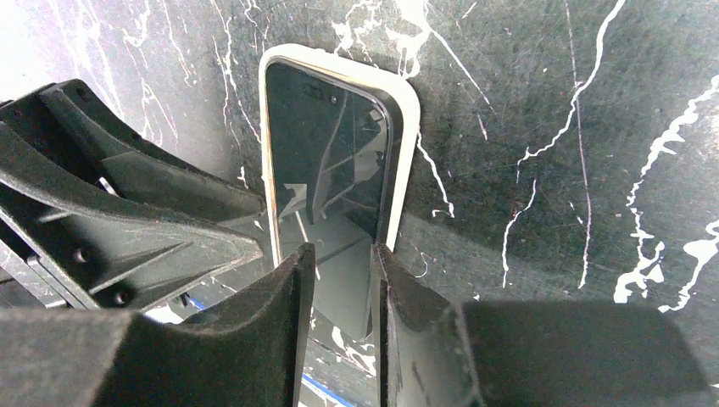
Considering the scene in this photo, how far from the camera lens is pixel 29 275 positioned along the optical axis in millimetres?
162

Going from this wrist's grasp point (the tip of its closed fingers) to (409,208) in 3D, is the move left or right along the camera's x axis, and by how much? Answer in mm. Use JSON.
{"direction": "right", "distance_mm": 30}

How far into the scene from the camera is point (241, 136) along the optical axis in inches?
8.20

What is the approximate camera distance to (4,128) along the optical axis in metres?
0.141

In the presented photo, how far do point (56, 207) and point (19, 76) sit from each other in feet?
1.004

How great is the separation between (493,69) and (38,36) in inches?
13.77

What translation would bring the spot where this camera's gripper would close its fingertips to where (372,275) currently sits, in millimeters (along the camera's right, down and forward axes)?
(13, 10, 2)

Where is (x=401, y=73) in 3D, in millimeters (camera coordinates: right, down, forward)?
(15, -50, 137)

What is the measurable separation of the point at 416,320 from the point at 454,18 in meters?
0.097

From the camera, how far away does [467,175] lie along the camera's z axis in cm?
14.3

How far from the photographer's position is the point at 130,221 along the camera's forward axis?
16.5cm

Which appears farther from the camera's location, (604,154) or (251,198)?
(251,198)

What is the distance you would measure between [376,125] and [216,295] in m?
0.284

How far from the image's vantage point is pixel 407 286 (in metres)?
0.097

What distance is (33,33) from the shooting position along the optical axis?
0.287 meters

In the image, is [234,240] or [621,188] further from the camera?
[234,240]

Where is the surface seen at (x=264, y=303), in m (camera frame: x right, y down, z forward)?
(-0.022, 0.022, 0.083)

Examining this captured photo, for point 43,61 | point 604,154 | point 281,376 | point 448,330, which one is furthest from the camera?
point 43,61

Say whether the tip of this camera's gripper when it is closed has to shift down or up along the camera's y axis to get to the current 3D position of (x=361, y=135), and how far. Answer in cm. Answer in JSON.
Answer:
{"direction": "up", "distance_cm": 4.8}

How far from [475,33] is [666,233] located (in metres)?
0.087

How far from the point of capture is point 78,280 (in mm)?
166

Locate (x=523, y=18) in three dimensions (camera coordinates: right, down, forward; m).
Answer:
(0.048, -0.056, 0.107)

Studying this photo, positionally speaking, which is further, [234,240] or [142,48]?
[142,48]

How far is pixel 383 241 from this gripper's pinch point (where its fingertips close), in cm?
3.9

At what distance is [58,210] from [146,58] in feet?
0.372

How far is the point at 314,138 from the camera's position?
17.4 centimetres

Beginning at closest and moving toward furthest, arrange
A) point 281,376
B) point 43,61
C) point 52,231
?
1. point 281,376
2. point 52,231
3. point 43,61
